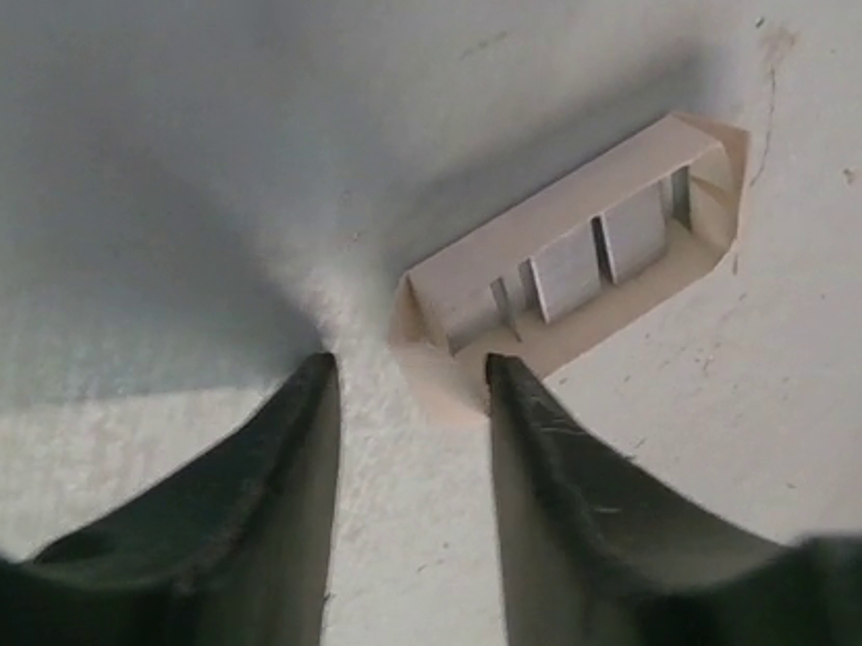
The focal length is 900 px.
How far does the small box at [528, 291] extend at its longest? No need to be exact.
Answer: approximately 7 cm
